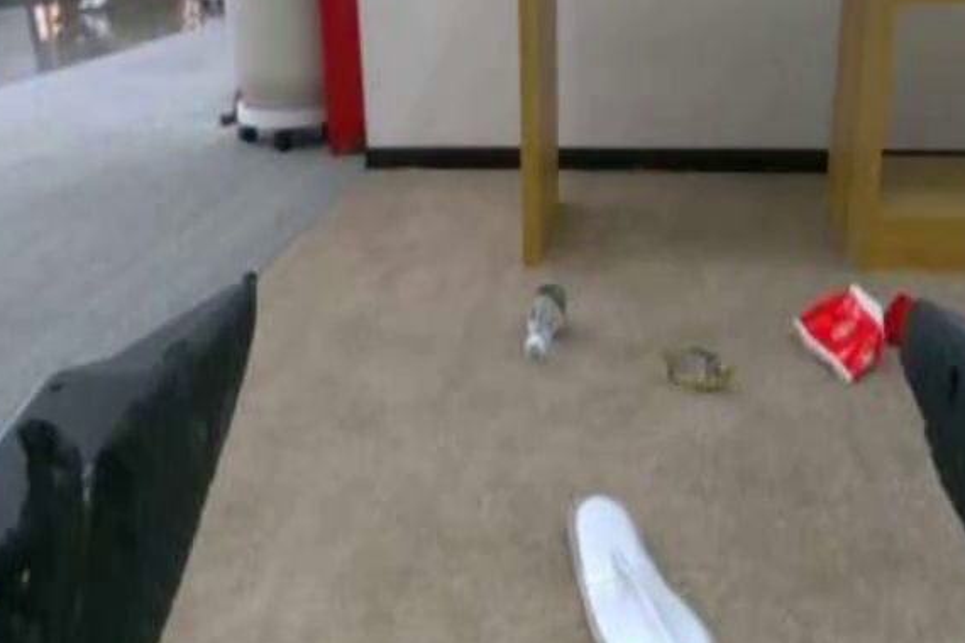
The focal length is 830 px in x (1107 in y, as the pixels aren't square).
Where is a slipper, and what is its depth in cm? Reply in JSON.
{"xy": [650, 635], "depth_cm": 77.4}
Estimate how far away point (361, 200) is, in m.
2.04
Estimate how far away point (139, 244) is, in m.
1.86
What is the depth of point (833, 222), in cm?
174.5
